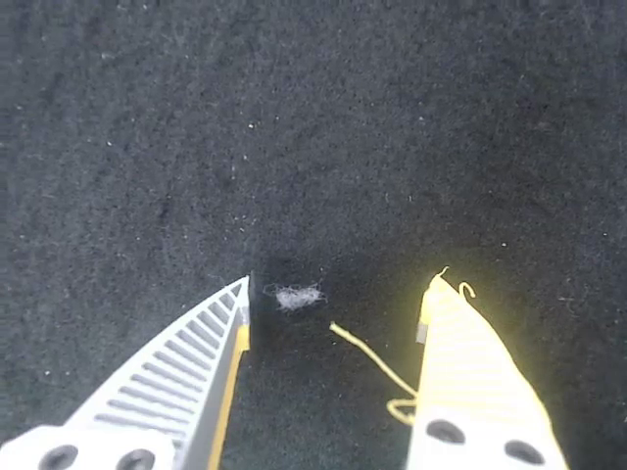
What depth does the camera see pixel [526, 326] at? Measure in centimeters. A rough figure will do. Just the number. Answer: 14
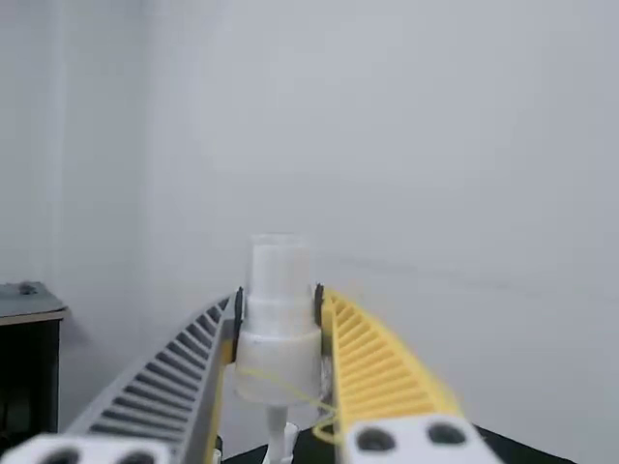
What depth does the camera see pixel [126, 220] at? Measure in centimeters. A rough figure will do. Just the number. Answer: 129
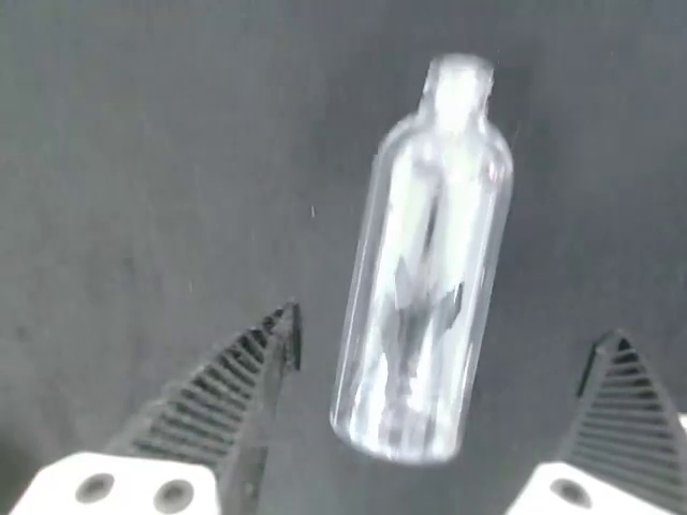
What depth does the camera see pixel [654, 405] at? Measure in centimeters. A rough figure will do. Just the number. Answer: 9
